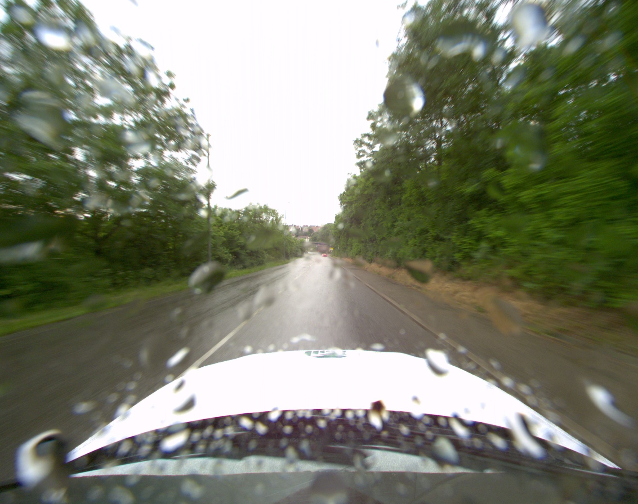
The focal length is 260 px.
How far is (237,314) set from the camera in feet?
21.5

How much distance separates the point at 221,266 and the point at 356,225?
65.9 ft

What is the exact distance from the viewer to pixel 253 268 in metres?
23.5

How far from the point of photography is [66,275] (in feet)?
24.1

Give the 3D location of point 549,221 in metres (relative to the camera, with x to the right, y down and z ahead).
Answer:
(5.39, -0.69, 5.95)

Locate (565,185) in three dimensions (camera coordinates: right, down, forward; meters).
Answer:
(5.49, -1.46, 5.66)

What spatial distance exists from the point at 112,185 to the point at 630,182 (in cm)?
1342

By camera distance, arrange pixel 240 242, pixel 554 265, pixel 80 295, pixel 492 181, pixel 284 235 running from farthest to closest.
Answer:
pixel 284 235, pixel 240 242, pixel 492 181, pixel 80 295, pixel 554 265

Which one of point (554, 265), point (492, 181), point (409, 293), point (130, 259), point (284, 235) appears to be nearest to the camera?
point (554, 265)

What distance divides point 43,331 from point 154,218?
373 inches

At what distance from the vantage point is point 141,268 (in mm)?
11930

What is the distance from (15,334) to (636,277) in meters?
11.1

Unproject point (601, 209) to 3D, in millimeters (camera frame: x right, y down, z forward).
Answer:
(5442, -808, 4893)

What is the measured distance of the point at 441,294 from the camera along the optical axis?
9.48 meters

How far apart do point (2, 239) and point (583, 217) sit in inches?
525

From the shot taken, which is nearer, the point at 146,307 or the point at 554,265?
the point at 554,265

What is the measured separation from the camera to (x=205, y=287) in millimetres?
11336

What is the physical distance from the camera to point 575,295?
527 cm

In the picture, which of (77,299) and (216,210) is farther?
(216,210)

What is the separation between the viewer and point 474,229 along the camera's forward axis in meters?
8.76

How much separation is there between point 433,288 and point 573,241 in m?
5.62

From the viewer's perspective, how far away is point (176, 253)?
14625mm

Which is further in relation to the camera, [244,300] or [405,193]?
[405,193]
